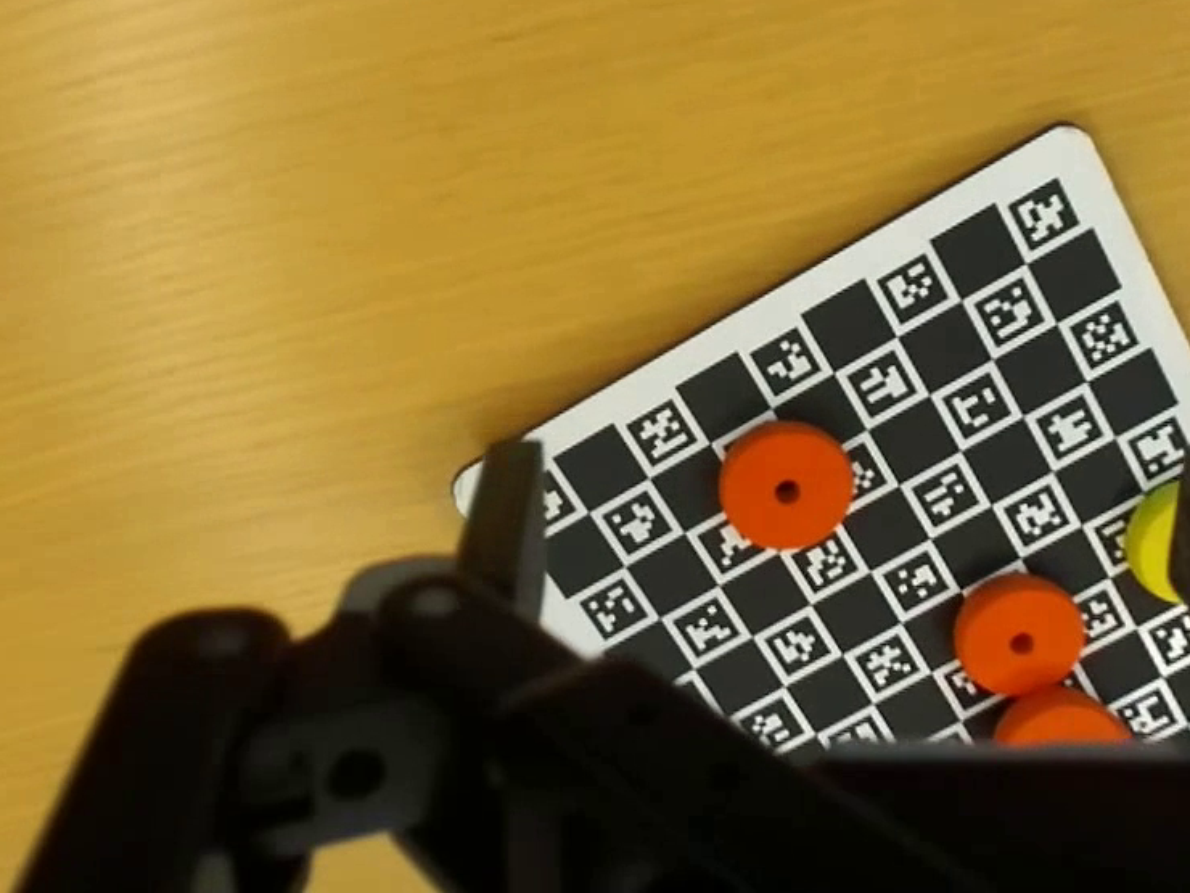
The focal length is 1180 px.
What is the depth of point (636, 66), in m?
0.316
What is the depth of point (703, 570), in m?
0.343
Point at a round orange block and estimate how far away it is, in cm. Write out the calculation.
Location: (783, 488)
Edges: (719, 485), (853, 485)
Apparent span = 853 - 719 = 134 px
Physical span: about 3.7 cm
Depth = focal length * physical span / apparent span = 1180 * 3.7 / 134 = 32.6 cm
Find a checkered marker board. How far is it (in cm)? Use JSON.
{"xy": [968, 343], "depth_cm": 32.8}
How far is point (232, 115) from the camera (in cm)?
32.2
